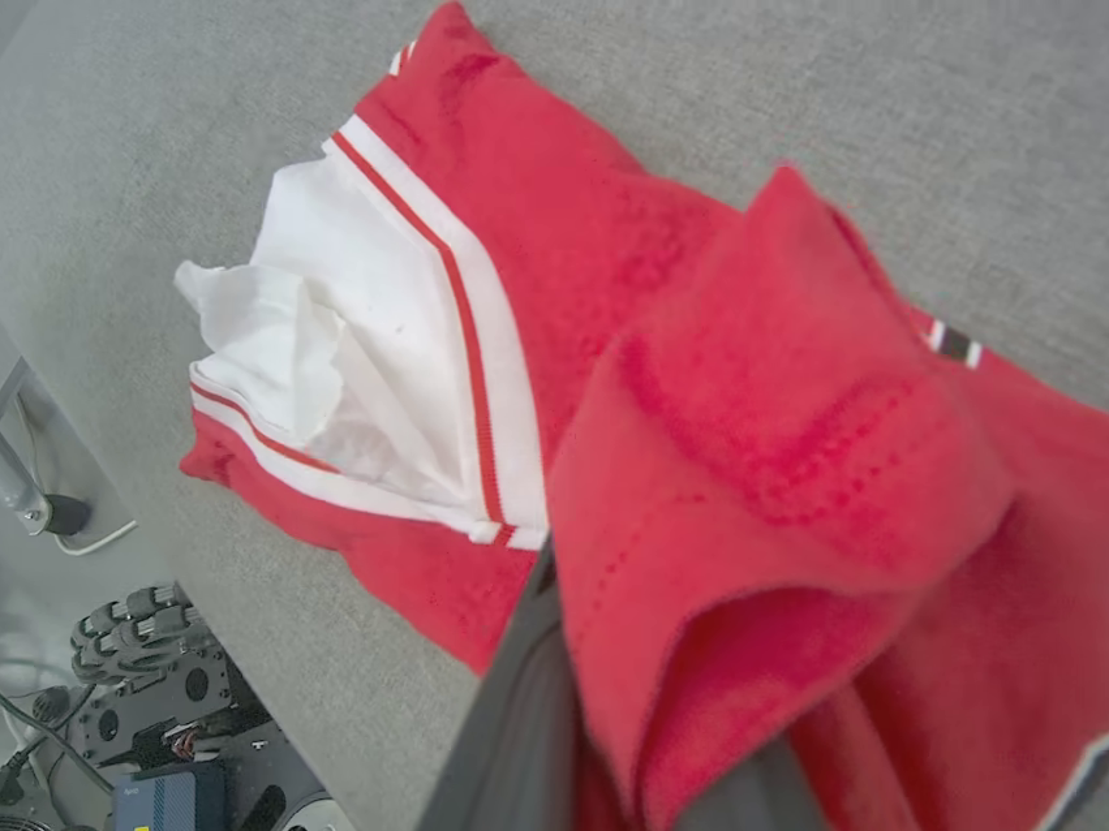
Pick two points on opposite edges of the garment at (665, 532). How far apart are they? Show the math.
Actual span ≈ 26.9 cm
Endpoints: (262, 230), (1059, 828)
Span in the image = √((1059 - 262)² + (828 - 230)²) = 996 px
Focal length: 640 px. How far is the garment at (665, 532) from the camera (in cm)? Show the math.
Distance from the camera = focal length · actual span / span in the image = 640 · 26.9 / 996 = 17.3 cm
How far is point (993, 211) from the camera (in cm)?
15.3
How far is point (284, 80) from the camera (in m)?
0.265
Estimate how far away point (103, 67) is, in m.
0.331
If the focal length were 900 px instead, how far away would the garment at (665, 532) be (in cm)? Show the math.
Distance from the camera = focal length · actual span / span in the image = 900 · 26.9 / 996 = 24.3 cm
